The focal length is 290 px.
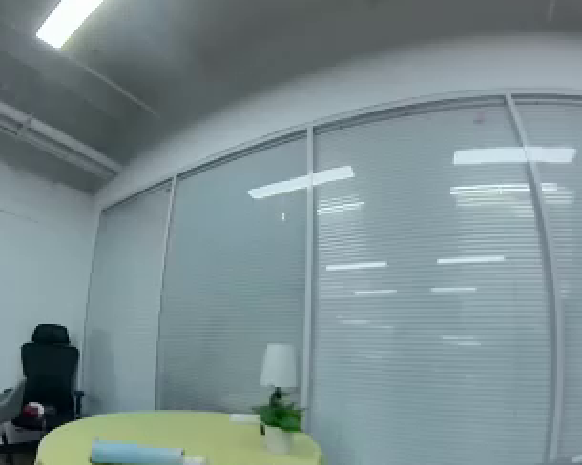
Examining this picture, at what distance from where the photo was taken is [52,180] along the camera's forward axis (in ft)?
8.09

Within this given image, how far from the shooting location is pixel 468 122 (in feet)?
4.71

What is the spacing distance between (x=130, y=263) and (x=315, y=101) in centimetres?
181.4

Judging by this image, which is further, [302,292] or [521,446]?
[302,292]

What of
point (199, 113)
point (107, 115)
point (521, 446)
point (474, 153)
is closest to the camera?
point (521, 446)

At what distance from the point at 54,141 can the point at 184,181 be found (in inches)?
52.63

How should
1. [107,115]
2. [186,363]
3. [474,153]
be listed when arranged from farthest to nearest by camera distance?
[107,115], [186,363], [474,153]

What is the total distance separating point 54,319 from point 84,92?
215.8 centimetres

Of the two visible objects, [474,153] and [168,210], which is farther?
[168,210]

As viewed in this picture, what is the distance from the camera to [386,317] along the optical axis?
4.015 feet

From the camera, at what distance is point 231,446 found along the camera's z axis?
0.78 metres

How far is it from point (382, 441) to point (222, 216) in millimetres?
1576

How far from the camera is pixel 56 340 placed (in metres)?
1.98

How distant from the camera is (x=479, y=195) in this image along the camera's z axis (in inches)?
50.04

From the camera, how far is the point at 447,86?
154.7 centimetres

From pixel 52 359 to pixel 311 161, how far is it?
2.65m

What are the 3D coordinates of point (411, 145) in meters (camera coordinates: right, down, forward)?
(0.618, -0.470, 1.512)

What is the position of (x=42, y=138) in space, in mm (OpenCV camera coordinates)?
(-2087, -979, 2081)

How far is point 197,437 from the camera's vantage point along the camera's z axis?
33.10 inches

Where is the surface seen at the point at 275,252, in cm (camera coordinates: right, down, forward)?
(-8.3, 10.7, 159.5)

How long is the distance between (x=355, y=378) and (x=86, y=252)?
2839mm

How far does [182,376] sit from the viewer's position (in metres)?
1.54

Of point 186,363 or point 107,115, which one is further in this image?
point 107,115
